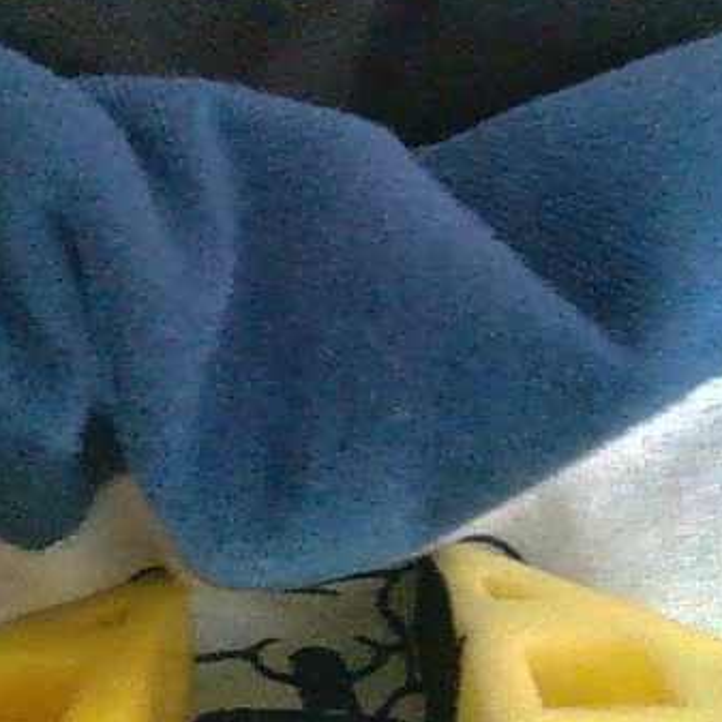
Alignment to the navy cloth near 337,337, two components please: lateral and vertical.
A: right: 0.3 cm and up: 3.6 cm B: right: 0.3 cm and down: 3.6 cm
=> A
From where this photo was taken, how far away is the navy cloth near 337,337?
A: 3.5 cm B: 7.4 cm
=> B
